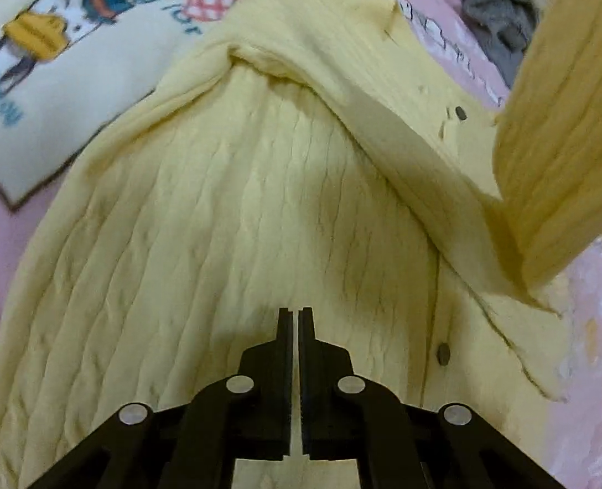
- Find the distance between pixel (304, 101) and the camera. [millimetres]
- The camera is 184 millimetres from pixel (304, 101).
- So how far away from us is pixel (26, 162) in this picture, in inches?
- It's about 4 inches away.
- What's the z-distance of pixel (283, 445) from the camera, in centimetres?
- It's roughly 7 centimetres from the lens.
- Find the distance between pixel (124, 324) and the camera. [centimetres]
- It's roughly 11 centimetres from the lens.
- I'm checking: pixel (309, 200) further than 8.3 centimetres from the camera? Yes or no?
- yes
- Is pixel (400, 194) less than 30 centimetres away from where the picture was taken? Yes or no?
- yes
